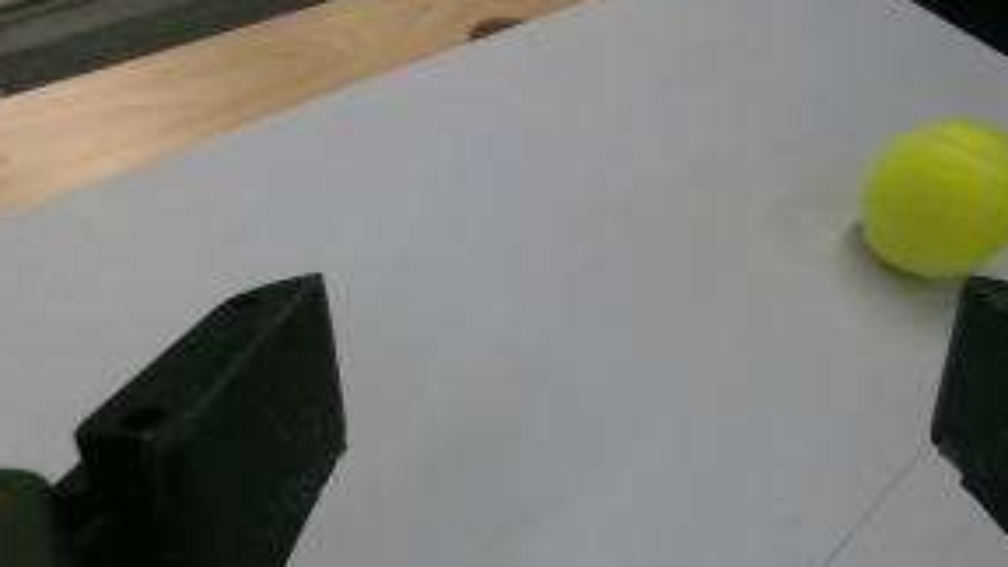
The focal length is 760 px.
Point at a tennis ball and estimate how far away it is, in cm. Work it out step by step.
Position in the image: (943, 190)
Endpoints: (945, 124), (945, 274)
Apparent span = 274 - 124 = 150 px
Real span ≈ 6.1 cm
Depth = focal length × real span / apparent span = 760 × 6.1 / 150 = 30.9 cm
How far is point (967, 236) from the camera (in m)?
0.305
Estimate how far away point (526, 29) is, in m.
0.421
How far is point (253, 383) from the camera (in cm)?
7.9
